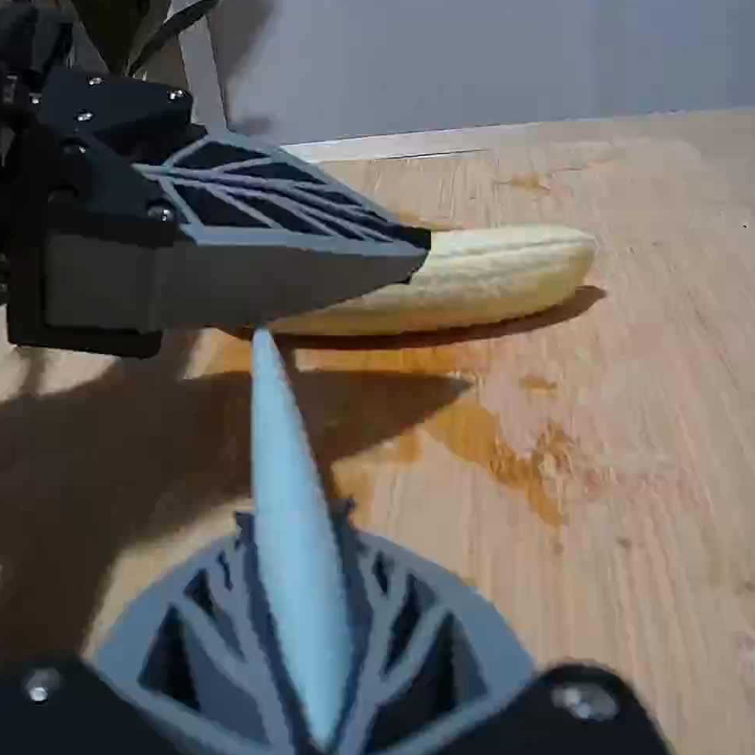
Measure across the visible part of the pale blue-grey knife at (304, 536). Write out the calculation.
Actual span ≈ 1.1 cm
Endpoints: (256, 546), (336, 531)
Span in pixels = √((336 − 256)² + (546 − 531)²) = 81 px
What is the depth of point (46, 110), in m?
0.15
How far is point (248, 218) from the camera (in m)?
0.16
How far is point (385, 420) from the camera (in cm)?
19.1
